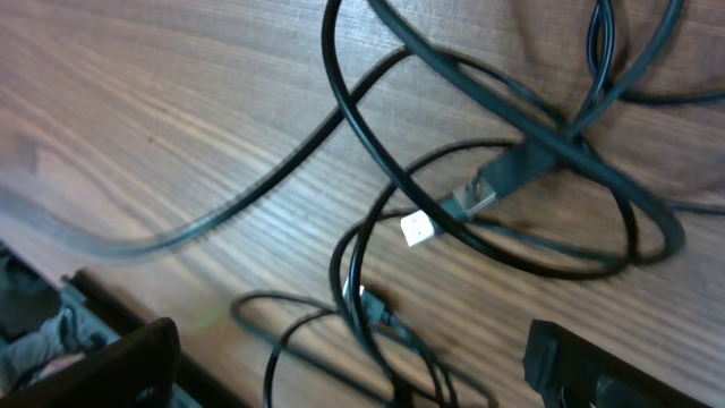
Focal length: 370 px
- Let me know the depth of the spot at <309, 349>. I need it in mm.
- It's roughly 248 mm from the lens.
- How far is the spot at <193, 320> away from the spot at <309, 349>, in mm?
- Straight line: 122 mm.
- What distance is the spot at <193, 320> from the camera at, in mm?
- Estimated at 308 mm.
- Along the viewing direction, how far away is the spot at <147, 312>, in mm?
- The camera is 342 mm from the spot at <147, 312>.
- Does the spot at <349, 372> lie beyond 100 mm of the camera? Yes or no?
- yes
